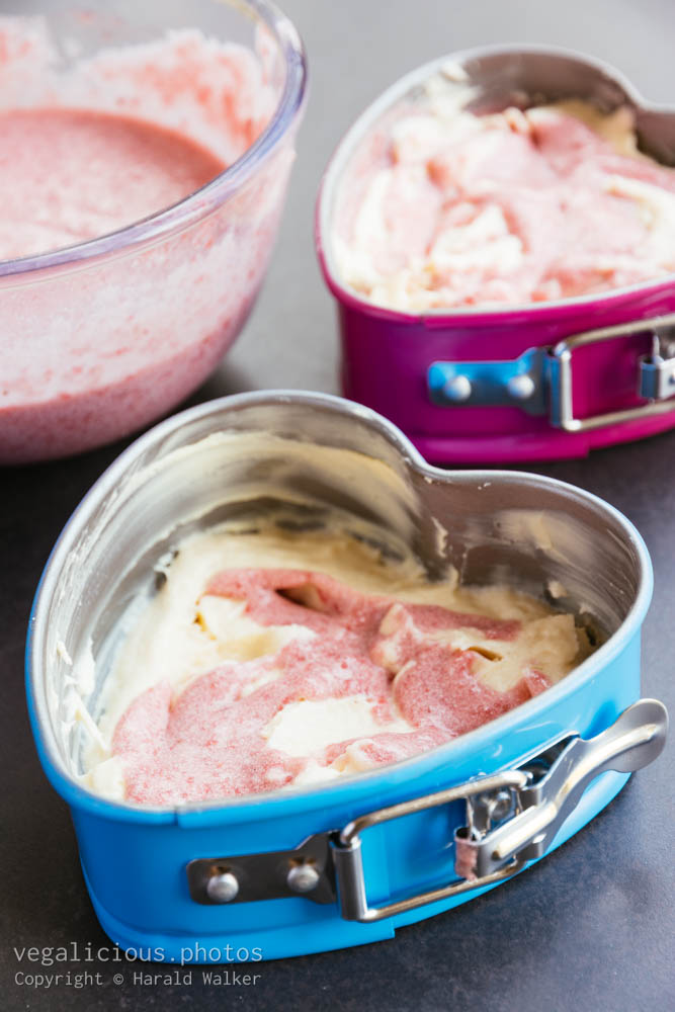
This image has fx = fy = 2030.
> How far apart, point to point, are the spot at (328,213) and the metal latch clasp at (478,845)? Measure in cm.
15.0
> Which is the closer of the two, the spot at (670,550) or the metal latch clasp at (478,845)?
metal latch clasp at (478,845)
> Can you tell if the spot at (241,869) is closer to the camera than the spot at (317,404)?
Yep.
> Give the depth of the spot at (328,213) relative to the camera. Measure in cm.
40.5
